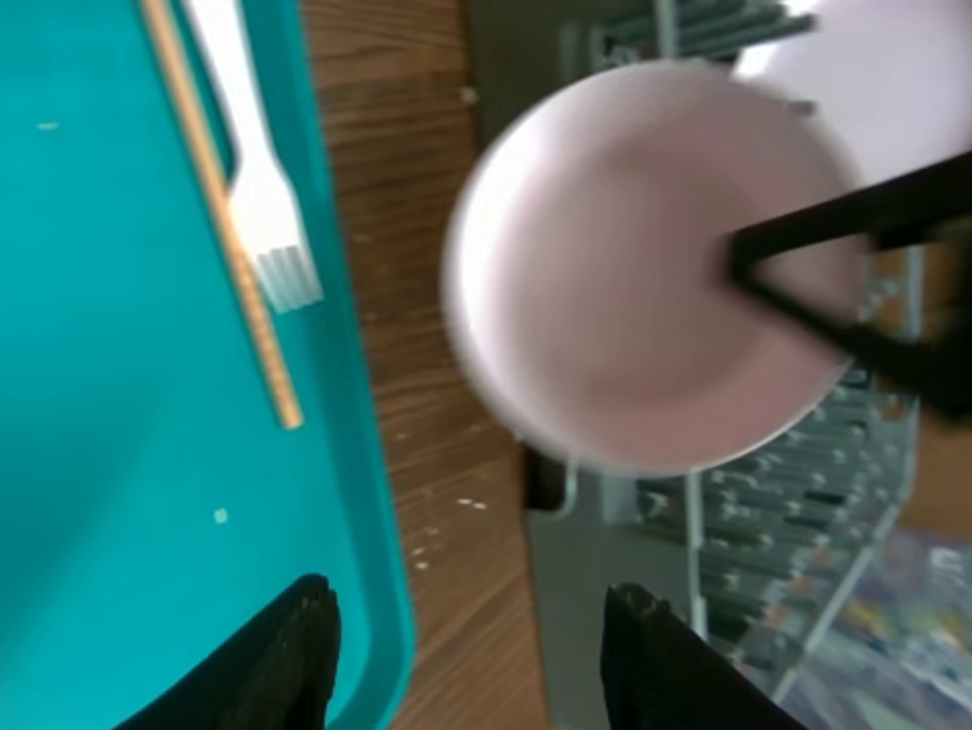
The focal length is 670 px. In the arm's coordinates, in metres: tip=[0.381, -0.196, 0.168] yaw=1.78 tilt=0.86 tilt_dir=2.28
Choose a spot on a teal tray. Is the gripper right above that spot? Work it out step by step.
Teal tray: at (44, 414)
Where the gripper would land: (89, 441)
Error right in the picture ≈ -0.012 m
Error up in the picture ≈ 0.010 m
Picture right, in the arm's axes = (cos(yaw), sin(yaw)) = (cos(1.78), sin(1.78)) = (-0.208, 0.978)
Picture up, in the arm's axes = (-sin(yaw), cos(yaw)) = (-0.978, -0.208)
Move = error right × picture right + error up × picture up = -0.012 × (-0.208, 0.978) + 0.010 × (-0.978, -0.208) = (-0.007, -0.014) m
Target = tip + move = (0.381, -0.196) + (-0.007, -0.014) = (0.374, -0.210) m
Distance to move = √((-0.007)² + (-0.014)²) = 0.016 m
Lined up (within 0.02 m)? 0.016 < 0.02, so yes
